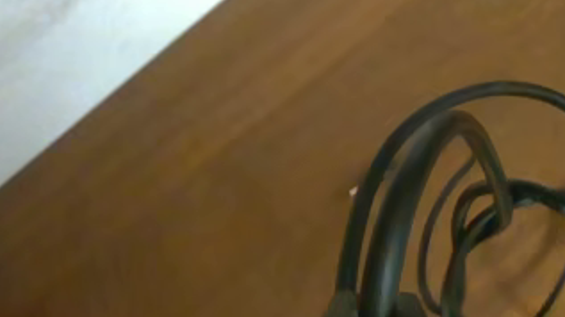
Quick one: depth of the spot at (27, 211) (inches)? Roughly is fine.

27 in

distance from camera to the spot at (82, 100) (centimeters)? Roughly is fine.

68 cm

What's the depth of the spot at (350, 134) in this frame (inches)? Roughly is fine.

21 in

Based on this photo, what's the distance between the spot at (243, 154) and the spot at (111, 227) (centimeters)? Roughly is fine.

16 cm

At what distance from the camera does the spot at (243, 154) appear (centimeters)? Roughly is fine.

58 cm

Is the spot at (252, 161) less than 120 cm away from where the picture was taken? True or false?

True

